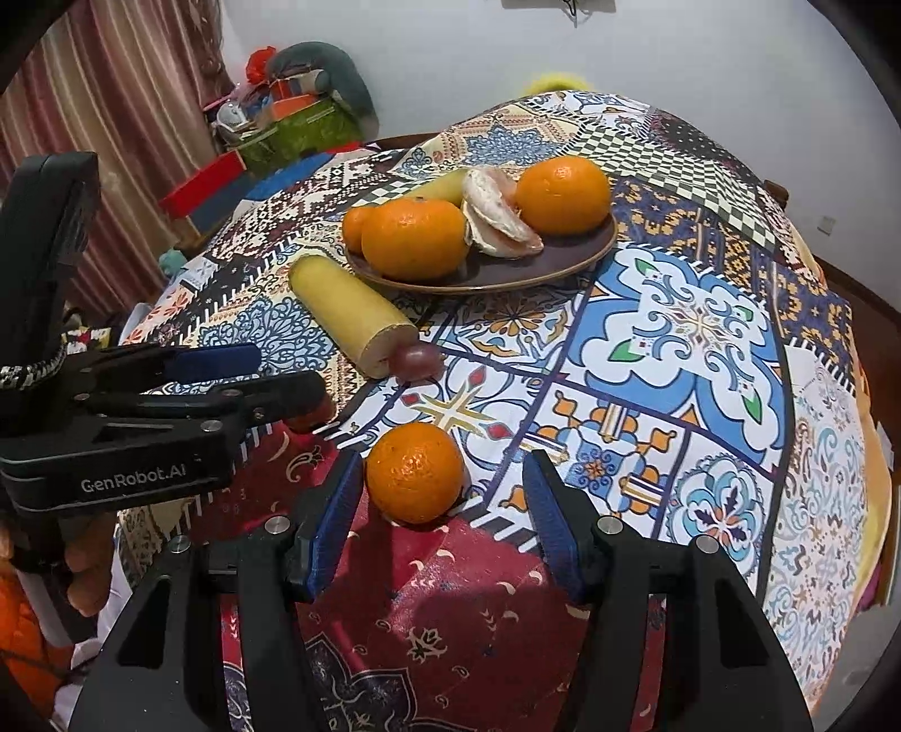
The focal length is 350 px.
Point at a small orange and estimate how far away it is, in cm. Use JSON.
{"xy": [414, 466], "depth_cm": 11.4}
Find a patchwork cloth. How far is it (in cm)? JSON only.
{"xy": [683, 377], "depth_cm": 13.4}
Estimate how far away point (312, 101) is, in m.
1.141
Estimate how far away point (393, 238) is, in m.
0.177
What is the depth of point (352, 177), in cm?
35.4
